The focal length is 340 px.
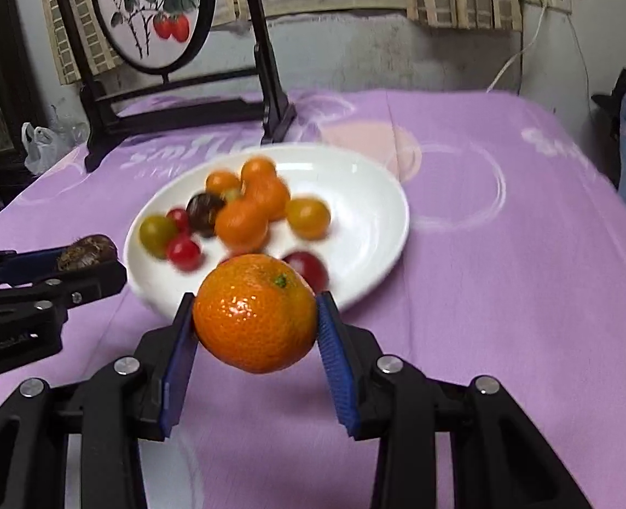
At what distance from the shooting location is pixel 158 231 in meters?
0.277

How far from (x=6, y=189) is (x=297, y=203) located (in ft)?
6.487

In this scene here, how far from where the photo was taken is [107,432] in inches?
2.00

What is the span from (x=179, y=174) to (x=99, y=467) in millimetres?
414

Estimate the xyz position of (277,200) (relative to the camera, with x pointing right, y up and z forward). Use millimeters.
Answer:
(-33, 50, 307)

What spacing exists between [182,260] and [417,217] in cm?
21.3

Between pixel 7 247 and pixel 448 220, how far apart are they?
555 millimetres

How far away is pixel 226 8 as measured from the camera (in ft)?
2.783

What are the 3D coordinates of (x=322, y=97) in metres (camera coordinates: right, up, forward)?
(0.022, 0.271, 0.544)

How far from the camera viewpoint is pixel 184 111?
1.568 ft

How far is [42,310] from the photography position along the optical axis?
87 mm

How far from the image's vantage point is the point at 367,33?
34.01 inches

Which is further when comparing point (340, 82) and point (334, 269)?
point (340, 82)

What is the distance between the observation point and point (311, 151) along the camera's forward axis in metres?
0.372

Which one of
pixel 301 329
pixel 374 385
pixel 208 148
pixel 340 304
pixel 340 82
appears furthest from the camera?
pixel 340 82

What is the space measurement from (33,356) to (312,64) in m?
1.097

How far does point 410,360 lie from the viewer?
210mm

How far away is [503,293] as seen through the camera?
0.230 metres

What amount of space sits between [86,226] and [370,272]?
0.343m

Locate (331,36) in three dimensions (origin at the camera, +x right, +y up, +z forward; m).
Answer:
(0.082, 0.665, 0.889)

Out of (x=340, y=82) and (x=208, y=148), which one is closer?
(x=208, y=148)

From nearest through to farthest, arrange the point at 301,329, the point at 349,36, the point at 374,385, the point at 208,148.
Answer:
1. the point at 374,385
2. the point at 301,329
3. the point at 208,148
4. the point at 349,36

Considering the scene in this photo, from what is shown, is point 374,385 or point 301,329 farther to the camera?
point 301,329
